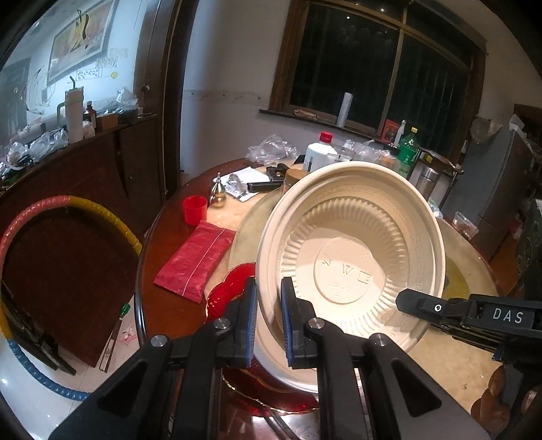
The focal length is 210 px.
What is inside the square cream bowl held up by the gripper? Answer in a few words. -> The bowl is round, and looks empty
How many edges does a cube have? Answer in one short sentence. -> A cube has twelve edges.
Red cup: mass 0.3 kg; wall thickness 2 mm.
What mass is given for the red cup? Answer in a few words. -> 0.3 kg
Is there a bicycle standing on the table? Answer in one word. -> No
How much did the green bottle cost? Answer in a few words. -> Can't tell from the photo
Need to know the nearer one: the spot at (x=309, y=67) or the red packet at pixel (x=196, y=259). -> red packet at pixel (x=196, y=259)
